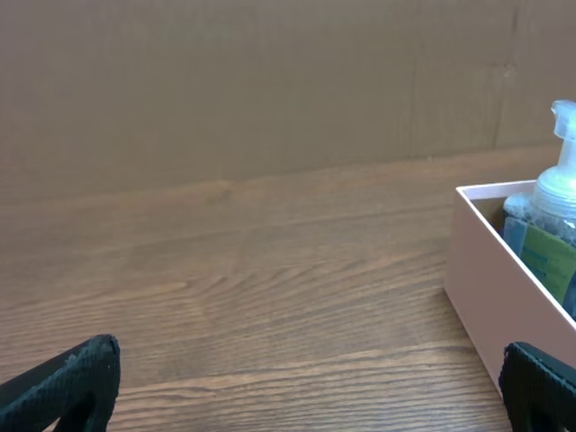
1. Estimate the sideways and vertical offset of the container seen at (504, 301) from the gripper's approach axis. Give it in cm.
11.9 centimeters to the right / 8.0 centimeters down.
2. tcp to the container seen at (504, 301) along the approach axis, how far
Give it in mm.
122 millimeters.
